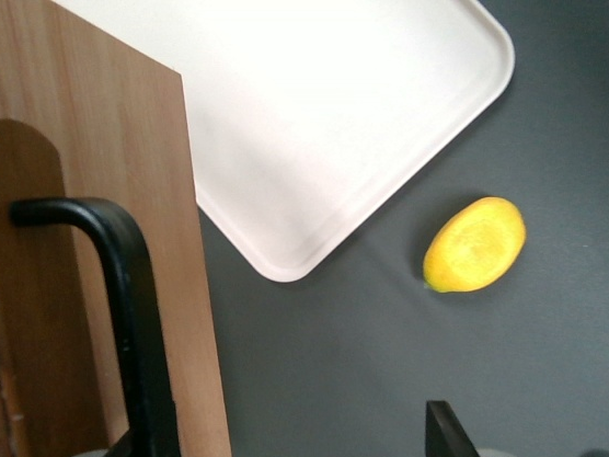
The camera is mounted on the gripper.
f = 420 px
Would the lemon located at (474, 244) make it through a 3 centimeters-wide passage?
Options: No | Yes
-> No
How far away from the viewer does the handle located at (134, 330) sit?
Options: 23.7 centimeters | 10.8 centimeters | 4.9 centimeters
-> 10.8 centimeters
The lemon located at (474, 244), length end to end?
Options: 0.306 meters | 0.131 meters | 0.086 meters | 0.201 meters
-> 0.086 meters
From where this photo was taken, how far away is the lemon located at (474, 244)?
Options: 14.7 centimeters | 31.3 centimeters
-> 31.3 centimeters
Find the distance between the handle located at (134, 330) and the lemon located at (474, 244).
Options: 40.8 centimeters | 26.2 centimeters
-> 26.2 centimeters
